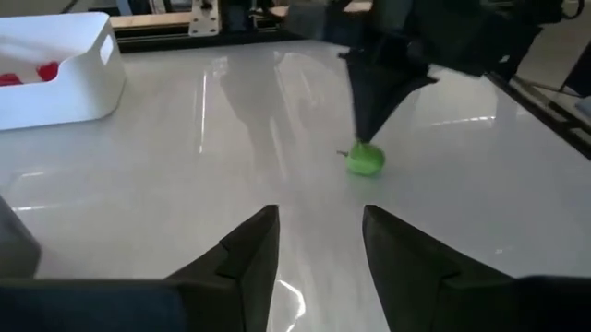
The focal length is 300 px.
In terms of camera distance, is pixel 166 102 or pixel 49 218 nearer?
pixel 49 218

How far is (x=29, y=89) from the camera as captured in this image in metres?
0.31

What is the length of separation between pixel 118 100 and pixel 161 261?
25.7 cm

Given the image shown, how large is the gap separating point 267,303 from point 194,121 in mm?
317

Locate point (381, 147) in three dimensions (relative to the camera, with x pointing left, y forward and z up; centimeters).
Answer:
(-9.4, 33.3, 2.4)

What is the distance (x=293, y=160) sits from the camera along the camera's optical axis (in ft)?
1.04

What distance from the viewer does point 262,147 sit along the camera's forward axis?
33.2 centimetres

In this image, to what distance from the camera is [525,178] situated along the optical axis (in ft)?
0.99

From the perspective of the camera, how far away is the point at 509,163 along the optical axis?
317mm

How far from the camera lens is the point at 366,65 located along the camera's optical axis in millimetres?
232

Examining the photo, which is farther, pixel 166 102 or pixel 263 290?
pixel 166 102

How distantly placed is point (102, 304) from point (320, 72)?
444 millimetres

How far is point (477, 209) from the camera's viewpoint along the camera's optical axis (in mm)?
275

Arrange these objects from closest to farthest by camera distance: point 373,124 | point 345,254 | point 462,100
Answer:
point 345,254
point 373,124
point 462,100

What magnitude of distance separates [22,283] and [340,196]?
0.26 meters

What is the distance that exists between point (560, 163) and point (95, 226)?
0.47m

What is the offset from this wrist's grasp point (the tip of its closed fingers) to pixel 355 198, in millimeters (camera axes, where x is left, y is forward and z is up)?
(-45, 173, -9)

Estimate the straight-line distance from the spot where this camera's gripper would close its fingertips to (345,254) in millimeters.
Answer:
145

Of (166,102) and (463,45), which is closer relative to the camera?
(463,45)

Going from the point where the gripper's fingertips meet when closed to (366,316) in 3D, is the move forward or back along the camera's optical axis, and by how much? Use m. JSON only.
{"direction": "forward", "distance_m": 0.101}

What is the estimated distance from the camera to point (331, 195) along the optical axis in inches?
11.24

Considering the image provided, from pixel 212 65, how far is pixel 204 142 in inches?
7.07

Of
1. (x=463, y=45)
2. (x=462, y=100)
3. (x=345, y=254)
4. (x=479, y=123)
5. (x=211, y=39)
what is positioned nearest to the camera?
(x=463, y=45)

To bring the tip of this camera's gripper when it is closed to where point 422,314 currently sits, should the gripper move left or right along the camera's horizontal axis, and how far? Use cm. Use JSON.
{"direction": "right", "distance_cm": 1.8}

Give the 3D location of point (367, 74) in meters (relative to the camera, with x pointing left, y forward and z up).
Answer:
(-0.055, 0.236, 0.075)

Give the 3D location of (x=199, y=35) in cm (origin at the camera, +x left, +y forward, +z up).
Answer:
(16.1, 49.0, 22.0)

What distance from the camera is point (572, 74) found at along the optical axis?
2142 mm
